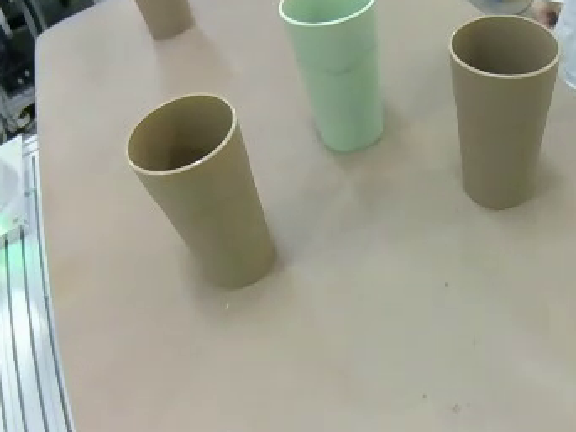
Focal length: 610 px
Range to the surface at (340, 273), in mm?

about 522 mm

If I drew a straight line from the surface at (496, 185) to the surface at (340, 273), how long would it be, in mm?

about 157 mm

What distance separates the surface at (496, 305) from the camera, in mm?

about 465 mm

